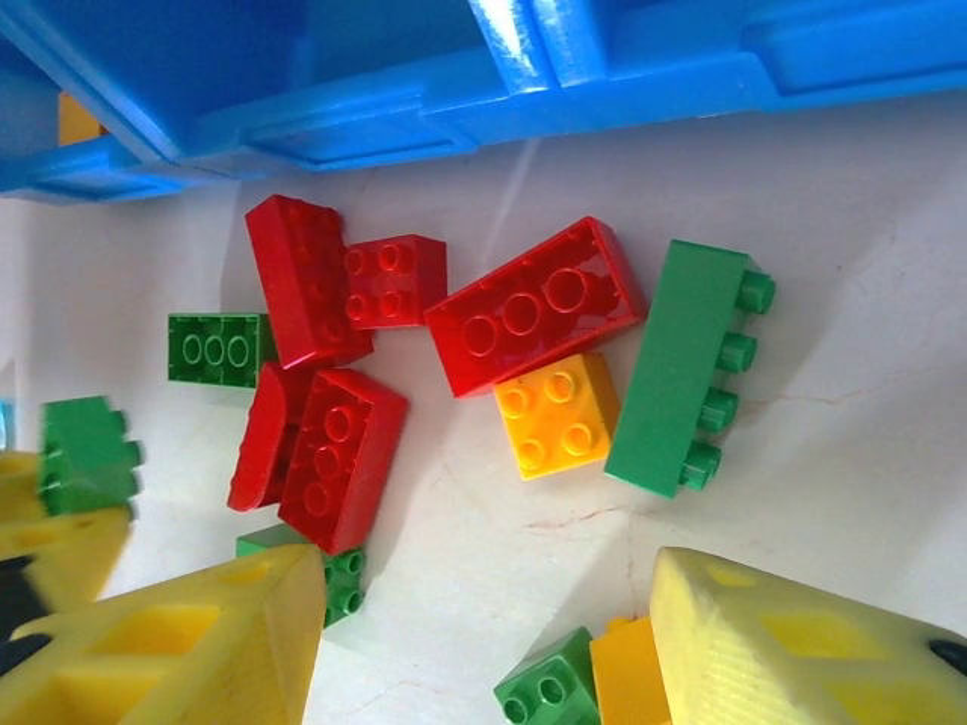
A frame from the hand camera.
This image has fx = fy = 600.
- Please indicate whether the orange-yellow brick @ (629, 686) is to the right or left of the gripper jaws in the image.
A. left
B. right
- B
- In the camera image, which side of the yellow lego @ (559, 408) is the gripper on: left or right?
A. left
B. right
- A
